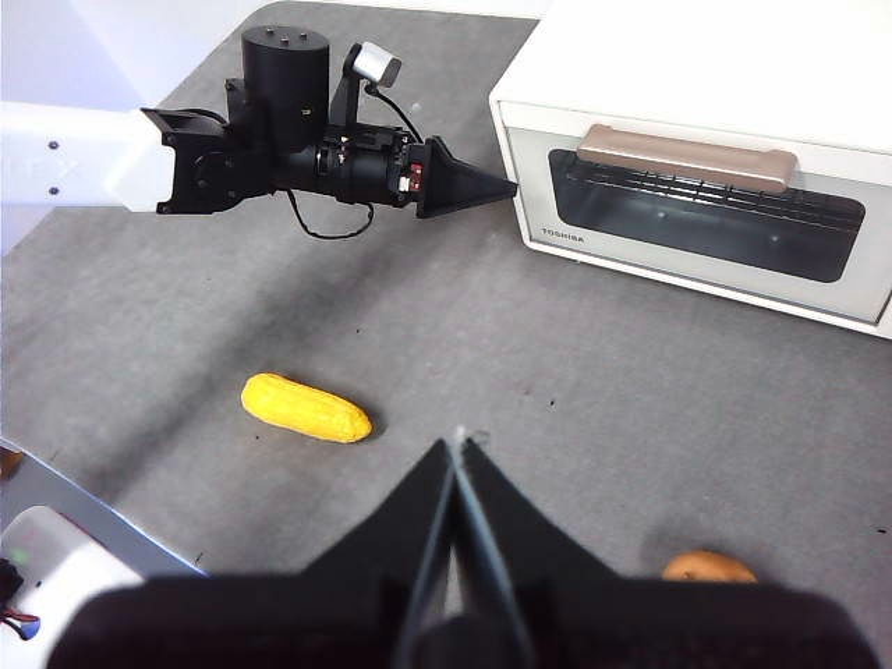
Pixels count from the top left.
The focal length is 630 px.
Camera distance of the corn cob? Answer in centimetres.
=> Approximately 55.2 cm.
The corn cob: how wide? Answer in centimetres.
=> Approximately 4.1 cm.
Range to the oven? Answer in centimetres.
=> Approximately 42.9 cm.
